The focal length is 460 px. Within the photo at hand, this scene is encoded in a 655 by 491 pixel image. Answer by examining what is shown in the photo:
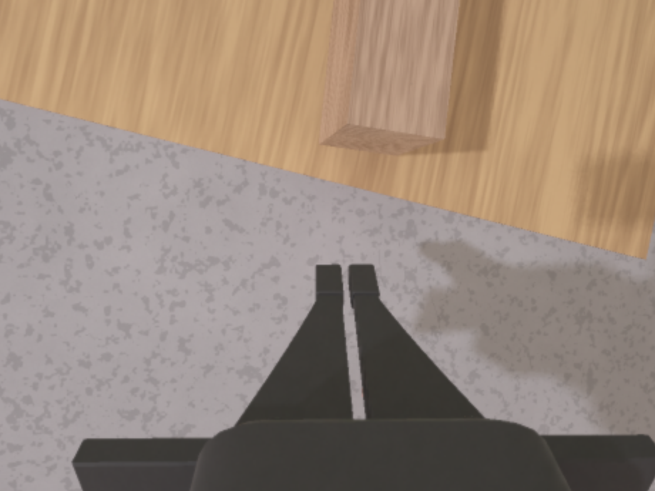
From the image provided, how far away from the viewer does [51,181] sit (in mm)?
207

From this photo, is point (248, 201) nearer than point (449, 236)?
Yes

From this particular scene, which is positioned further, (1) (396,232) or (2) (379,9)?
(1) (396,232)

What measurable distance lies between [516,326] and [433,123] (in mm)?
141

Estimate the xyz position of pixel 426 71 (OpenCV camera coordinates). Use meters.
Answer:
(0.041, -0.072, 0.188)

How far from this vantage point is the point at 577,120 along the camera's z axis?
26.8 centimetres

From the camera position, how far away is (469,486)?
6.6 cm

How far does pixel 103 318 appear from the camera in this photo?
0.216m

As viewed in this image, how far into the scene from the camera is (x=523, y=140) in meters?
0.261

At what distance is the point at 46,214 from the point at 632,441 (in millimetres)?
227

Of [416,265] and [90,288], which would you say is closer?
[90,288]

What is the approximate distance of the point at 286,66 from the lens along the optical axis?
227 mm

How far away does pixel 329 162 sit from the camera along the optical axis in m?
0.235

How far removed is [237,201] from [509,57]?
0.171 metres

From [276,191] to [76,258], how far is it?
0.099m

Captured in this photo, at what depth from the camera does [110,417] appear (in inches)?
8.63

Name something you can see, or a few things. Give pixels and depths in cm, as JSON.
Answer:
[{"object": "block", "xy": [390, 56], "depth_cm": 18.4}]

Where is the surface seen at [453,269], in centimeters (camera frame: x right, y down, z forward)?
(7.0, 1.3, 25.7)
